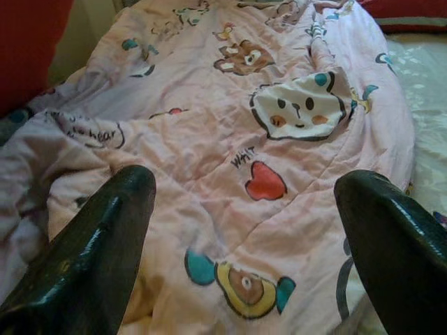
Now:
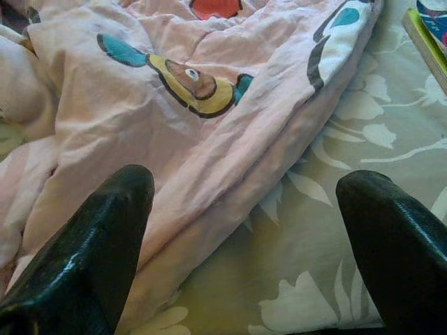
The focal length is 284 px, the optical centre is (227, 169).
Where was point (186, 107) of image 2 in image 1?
[240, 316]
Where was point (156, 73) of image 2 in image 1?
[222, 293]
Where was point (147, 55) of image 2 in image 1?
[215, 265]
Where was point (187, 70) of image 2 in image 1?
[243, 280]
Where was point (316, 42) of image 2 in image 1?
[345, 254]
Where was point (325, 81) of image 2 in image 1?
[350, 311]
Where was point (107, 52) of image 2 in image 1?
[190, 277]
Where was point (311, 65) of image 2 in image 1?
[340, 286]
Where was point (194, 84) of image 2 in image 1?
[247, 294]
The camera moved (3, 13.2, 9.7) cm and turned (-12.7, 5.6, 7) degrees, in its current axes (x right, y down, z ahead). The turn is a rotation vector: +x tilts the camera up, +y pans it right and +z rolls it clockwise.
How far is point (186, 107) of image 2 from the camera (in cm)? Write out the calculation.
Match in image 1: (240, 316)
Lens distortion: small
With the camera's turn undone = (240, 316) rotated by (12.7, -5.6, -7) degrees = (225, 242)
Shift in y = 242 - 107 = 135 px
Pixels from centre = 242 - 169 = 73 px
Depth = (focal length * move down - pixels from centre * move ahead) / shift = (284 * 13.2 - 73 * 9.7) / 135 = (3748.8 - 708.1) / 135 = 3040.7 / 135 = 22.5 cm
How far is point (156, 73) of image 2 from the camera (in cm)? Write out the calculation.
Match in image 1: (222, 293)
Lens distortion: small
With the camera's turn undone = (222, 293) rotated by (12.7, -5.6, -7) degrees = (206, 225)
Shift in y = 225 - 73 = 152 px
Pixels from centre = 225 - 169 = 56 px
Depth = (focal length * move down - pixels from centre * move ahead) / shift = (284 * 13.2 - 56 * 9.7) / 152 = (3748.8 - 543.2) / 152 = 3205.6 / 152 = 21.1 cm
